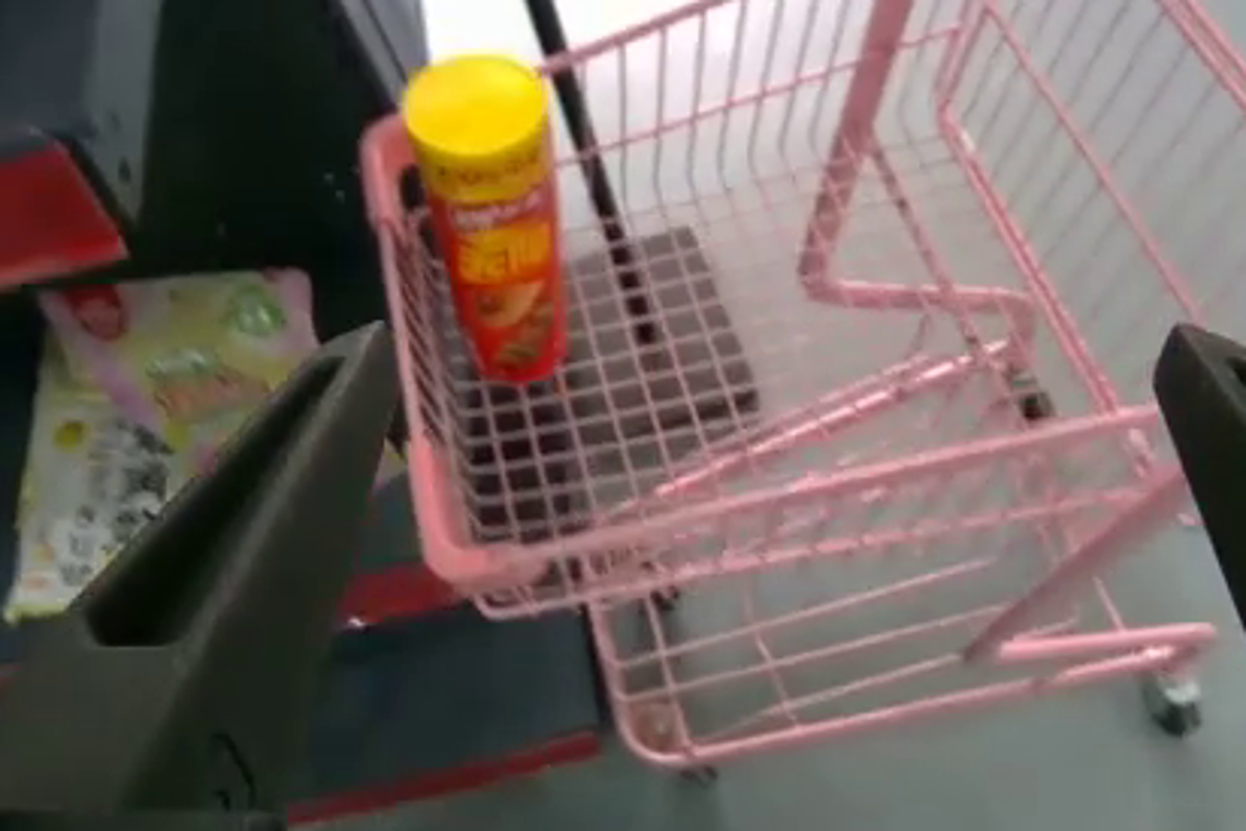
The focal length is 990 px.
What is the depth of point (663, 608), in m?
1.103
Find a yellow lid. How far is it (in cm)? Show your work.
Position in the image: (476, 104)
Edge pixels: (403, 108), (545, 108)
Apparent size = 545 - 403 = 142 px
Actual size ≈ 6.6 cm
Distance = focal length * actual size / apparent size = 990 * 6.6 / 142 = 46.0 cm
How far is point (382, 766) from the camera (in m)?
1.026
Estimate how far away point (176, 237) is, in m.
0.768
